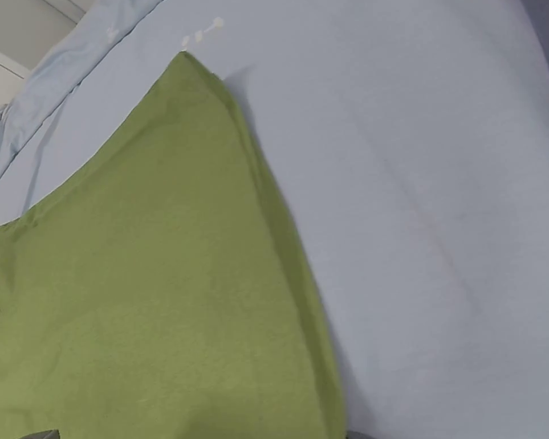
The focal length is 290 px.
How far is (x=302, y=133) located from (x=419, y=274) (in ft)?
0.273

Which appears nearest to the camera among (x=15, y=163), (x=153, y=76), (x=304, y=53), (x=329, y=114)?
(x=329, y=114)

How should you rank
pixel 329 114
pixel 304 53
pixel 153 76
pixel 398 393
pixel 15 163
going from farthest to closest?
pixel 15 163 → pixel 153 76 → pixel 304 53 → pixel 329 114 → pixel 398 393

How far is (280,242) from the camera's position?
0.120 meters

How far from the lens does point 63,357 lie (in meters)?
0.128

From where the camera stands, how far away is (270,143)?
15.2cm

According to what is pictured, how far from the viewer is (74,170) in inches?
10.77

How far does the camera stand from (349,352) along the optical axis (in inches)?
3.65

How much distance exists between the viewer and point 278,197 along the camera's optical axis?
13.3 centimetres

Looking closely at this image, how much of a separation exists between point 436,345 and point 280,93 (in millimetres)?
142

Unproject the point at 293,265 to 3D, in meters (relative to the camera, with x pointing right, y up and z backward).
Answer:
(0.007, -0.017, -0.113)

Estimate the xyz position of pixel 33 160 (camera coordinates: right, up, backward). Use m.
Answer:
(-0.408, 0.130, -0.417)

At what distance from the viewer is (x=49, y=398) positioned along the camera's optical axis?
0.115 meters

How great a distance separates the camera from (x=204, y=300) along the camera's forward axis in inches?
4.48

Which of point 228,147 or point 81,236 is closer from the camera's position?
point 228,147

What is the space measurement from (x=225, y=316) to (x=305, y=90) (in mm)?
122

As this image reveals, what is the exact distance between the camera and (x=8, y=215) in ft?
1.246

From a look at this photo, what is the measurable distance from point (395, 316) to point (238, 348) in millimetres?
55

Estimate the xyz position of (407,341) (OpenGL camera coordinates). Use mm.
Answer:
(43, -35, -87)

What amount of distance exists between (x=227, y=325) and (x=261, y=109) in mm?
119

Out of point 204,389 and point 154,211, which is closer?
point 204,389

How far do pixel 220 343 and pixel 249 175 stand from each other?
7.8 cm

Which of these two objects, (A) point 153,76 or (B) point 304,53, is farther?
(A) point 153,76
